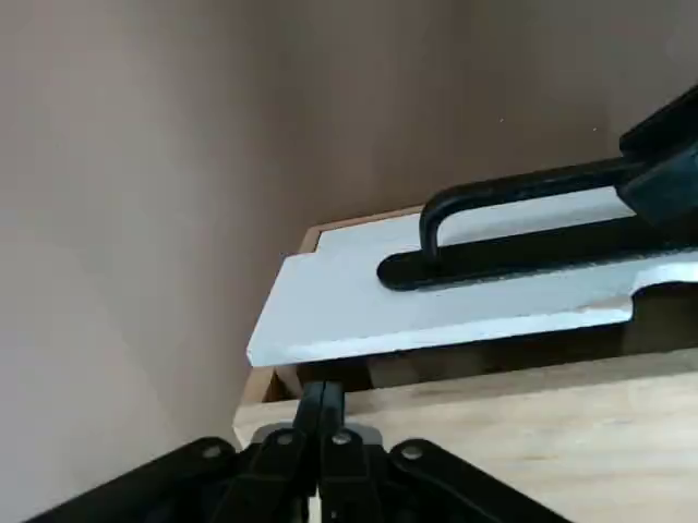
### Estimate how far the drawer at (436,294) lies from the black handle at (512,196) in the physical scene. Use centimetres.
4.7

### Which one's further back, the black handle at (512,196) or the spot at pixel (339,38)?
spot at pixel (339,38)

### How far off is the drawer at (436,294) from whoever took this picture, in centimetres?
17.1

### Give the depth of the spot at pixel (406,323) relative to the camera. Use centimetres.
16.3

